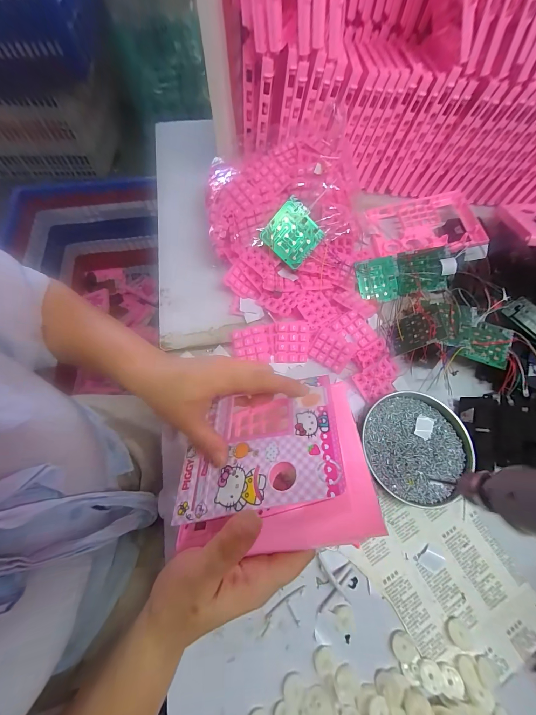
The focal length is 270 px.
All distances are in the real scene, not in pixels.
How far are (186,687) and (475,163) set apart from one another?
2.598 ft

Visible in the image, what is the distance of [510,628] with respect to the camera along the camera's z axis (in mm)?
286

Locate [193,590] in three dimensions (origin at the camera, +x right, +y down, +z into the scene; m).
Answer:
(-0.047, 0.147, 0.168)

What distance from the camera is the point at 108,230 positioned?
105.1 cm

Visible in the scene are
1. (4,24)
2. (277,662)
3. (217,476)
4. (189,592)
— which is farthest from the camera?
(4,24)

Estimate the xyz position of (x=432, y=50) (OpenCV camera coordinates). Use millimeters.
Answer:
(248, -464, 403)

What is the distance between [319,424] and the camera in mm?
219

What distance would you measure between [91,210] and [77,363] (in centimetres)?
97.4

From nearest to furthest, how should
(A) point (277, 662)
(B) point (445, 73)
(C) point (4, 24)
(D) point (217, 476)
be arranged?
(D) point (217, 476), (A) point (277, 662), (B) point (445, 73), (C) point (4, 24)

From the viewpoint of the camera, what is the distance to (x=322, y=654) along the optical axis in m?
0.27

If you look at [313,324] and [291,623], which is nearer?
[291,623]

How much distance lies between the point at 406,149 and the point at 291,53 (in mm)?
228

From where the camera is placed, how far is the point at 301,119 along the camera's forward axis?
425mm

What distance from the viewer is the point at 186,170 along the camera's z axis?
1.838ft

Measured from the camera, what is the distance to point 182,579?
0.18 m

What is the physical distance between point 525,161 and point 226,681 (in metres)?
0.80

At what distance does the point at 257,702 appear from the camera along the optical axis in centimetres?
25.6

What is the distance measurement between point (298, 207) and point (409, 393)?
0.30m

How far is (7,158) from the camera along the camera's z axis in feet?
4.77

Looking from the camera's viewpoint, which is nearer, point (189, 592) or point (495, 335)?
point (189, 592)

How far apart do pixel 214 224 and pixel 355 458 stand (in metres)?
0.38

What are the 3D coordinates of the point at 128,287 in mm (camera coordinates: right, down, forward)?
(-620, -309, 1184)

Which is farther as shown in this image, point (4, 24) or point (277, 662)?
point (4, 24)
